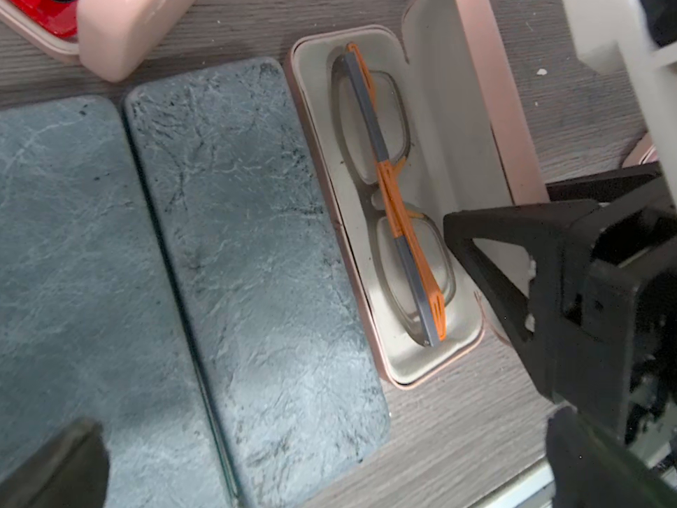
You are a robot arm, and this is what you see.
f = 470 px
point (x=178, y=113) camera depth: 0.169 meters
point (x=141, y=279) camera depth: 0.160 meters
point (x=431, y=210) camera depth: 0.249 meters
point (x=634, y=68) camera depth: 0.127 meters
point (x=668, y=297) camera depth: 0.135 meters
